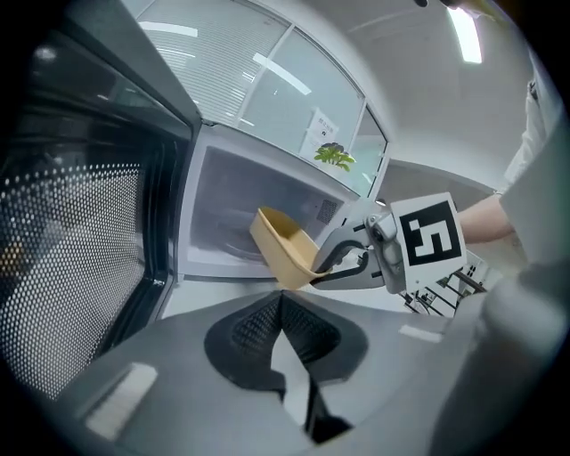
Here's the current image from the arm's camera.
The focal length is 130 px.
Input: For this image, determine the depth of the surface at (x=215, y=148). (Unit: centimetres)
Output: It's 14.5 cm away.
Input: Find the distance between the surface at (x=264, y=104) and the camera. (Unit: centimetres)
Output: Estimated at 73.6 cm.
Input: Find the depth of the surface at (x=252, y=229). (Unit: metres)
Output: The surface at (x=252, y=229) sits about 0.239 m away.
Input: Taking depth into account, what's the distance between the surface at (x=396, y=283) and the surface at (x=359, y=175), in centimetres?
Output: About 203.6 cm, straight-line.
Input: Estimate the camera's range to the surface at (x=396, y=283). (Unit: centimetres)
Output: Its depth is about 12.5 cm.
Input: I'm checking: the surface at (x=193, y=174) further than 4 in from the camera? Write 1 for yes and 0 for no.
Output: 1
